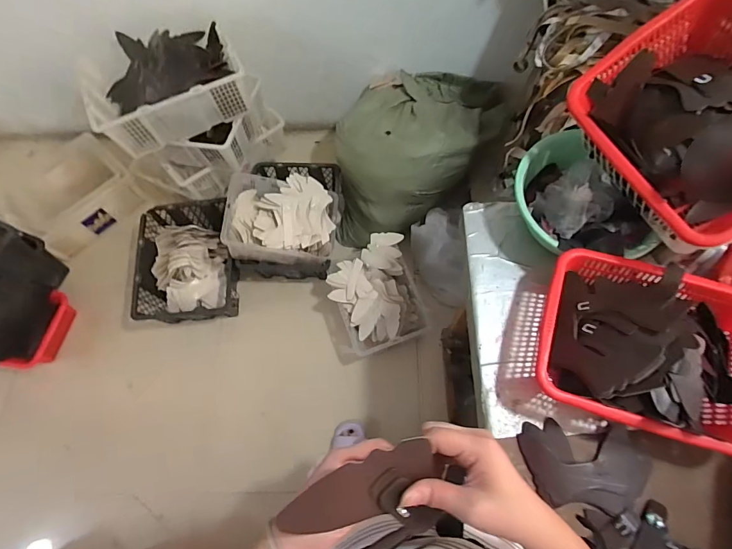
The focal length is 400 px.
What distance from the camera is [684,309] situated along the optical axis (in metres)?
0.749

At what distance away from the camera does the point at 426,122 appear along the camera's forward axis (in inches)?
57.44

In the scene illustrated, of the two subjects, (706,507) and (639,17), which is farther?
(639,17)

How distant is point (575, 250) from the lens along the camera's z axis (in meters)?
0.768

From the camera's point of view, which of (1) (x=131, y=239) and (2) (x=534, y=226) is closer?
(2) (x=534, y=226)

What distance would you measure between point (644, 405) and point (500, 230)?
461 mm

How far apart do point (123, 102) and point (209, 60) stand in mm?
340

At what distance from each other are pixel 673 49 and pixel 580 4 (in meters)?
0.386

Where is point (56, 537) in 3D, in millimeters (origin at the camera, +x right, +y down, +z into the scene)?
(-1150, 980, 1520)

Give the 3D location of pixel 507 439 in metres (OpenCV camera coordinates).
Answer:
(0.273, 0.319, 0.746)

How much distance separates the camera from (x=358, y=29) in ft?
5.662

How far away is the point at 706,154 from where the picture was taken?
0.747m

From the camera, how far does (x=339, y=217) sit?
1809mm

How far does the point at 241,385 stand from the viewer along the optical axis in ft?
5.183

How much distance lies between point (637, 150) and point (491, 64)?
108.8 cm

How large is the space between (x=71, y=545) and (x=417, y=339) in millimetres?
1383

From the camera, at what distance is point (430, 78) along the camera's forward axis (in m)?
1.708

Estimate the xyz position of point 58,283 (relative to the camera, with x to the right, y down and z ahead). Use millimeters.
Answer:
(-1227, 40, 1671)

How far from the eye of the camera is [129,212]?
71.69 inches

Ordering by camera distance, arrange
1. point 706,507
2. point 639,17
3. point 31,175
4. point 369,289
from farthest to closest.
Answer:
point 31,175 > point 369,289 > point 639,17 > point 706,507

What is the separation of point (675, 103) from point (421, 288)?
3.624 ft

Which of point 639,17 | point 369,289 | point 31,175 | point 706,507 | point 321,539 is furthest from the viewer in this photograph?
point 31,175

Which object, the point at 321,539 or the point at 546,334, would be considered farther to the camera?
the point at 546,334
